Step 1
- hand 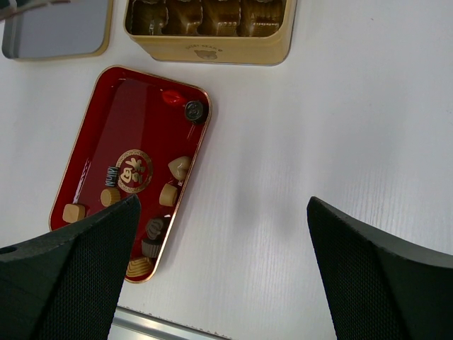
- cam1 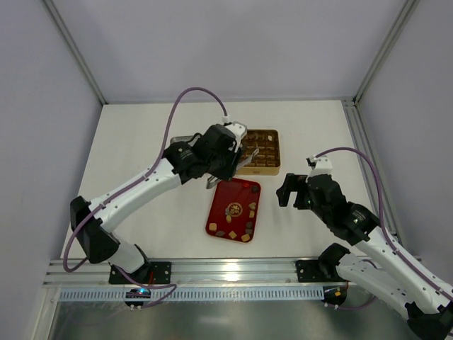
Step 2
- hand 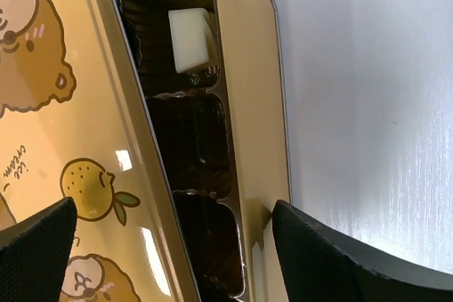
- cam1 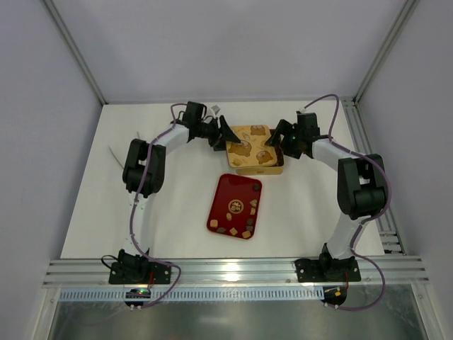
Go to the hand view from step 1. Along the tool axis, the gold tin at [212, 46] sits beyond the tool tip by 0.21 m.
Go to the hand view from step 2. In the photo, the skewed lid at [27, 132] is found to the left of the gripper.
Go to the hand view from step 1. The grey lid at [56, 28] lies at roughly 0.41 m from the camera.
